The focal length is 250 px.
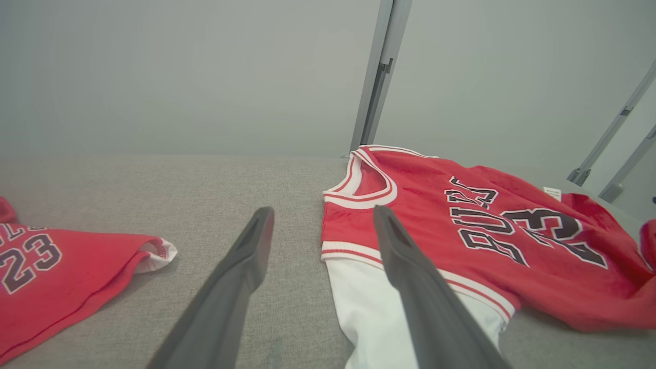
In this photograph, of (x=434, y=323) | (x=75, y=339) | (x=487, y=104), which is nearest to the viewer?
(x=434, y=323)

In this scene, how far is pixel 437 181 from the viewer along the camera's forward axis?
0.347 metres

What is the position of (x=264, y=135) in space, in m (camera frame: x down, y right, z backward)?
(-0.105, -0.155, -0.634)

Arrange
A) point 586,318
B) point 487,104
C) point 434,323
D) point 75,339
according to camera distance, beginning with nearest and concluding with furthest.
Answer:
1. point 434,323
2. point 75,339
3. point 586,318
4. point 487,104

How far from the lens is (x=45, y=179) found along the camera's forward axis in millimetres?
282

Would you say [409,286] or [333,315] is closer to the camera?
[409,286]

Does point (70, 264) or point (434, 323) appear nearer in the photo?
point (434, 323)

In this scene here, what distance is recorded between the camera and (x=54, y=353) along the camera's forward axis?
140 millimetres

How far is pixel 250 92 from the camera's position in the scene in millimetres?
572

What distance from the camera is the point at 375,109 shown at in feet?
2.225

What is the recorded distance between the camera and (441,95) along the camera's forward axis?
693 millimetres

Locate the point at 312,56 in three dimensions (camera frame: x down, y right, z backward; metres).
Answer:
(-0.269, -0.032, -0.561)

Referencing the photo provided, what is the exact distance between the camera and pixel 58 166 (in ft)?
1.011

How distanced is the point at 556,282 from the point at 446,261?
0.111 m

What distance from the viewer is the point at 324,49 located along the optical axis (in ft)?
1.836

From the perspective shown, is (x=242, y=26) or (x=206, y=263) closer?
(x=206, y=263)

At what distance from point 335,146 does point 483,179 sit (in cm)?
40.3

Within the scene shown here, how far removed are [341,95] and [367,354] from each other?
563mm

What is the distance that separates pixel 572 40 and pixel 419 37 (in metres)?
0.479

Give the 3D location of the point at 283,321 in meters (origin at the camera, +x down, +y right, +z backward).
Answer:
(0.100, -0.030, -0.177)

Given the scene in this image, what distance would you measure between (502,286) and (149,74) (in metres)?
0.654

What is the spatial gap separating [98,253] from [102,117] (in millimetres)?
491

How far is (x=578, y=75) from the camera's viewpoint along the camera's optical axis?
0.747 m
